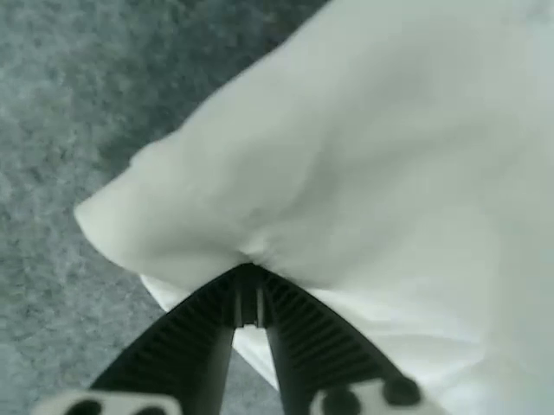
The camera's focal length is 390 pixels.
Prompt: Could you check which is nearer to the camera, the white shirt at (372,156) or the point at (158,53)?
Response: the point at (158,53)

Prompt: I'm wondering how far the white shirt at (372,156) is from the point at (51,316). Use inches.
Response: 4.6 inches

Prompt: From the camera, how far is the point at (51,316)? Use inches.
Response: 5.0 inches

Prompt: Which object has the greater depth, the point at (301,16) or the point at (374,150)?
Response: the point at (374,150)

